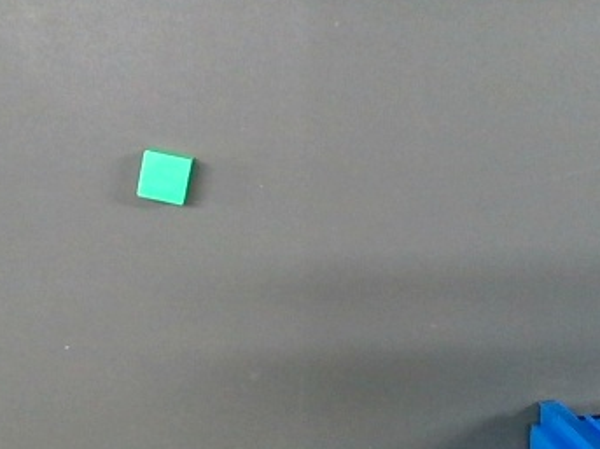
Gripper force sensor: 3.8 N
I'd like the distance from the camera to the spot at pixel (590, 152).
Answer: ~0.572 m
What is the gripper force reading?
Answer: 3.8 N
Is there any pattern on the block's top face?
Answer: No, its top face looks plain, with no visible pattern or markings.
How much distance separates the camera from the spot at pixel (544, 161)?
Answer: ~0.568 m
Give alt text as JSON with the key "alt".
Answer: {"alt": "Overhead view of a green block on a grey surface, with a blue part at the lower right edge"}
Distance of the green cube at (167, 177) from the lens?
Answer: ~0.520 m
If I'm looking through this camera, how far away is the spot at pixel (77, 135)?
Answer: ~0.527 m
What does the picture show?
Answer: A small green block sits on a plain grey surface, with part of a blue object visible in the bottom right corner.
